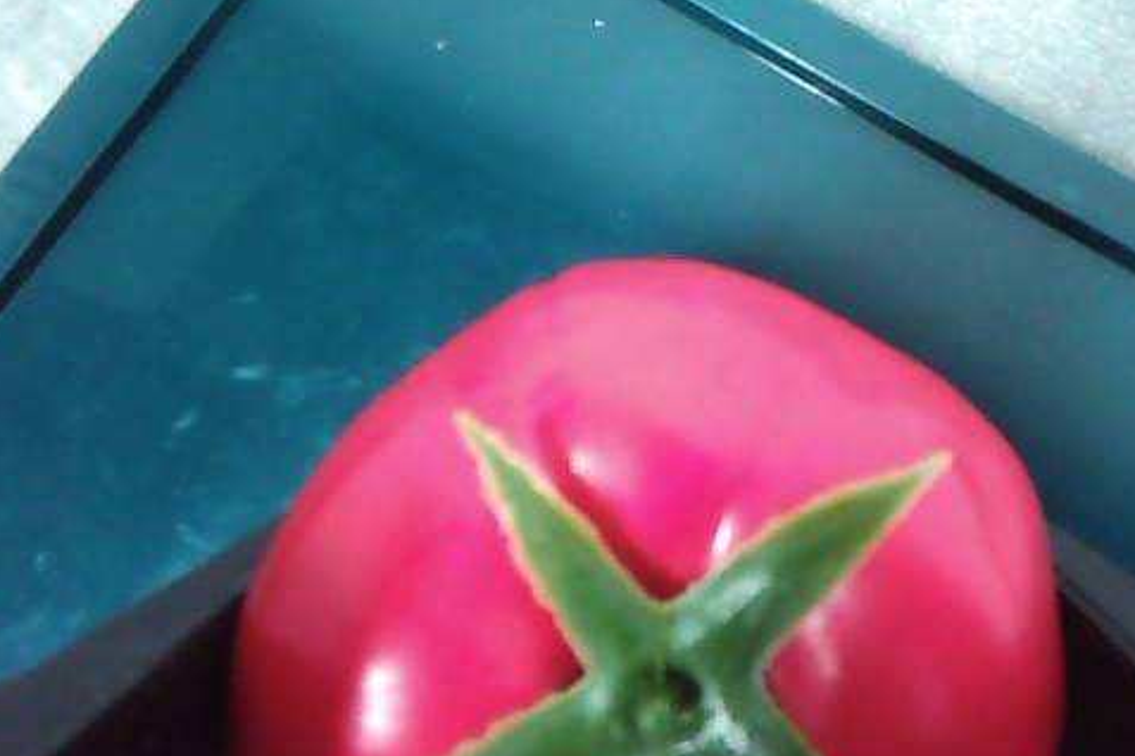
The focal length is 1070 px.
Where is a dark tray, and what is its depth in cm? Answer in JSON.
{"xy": [429, 72], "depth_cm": 16.6}
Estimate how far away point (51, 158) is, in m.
0.16
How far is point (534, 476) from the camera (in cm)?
9.4
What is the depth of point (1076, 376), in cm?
14.8
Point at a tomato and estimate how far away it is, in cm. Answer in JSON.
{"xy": [672, 414], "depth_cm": 9.6}
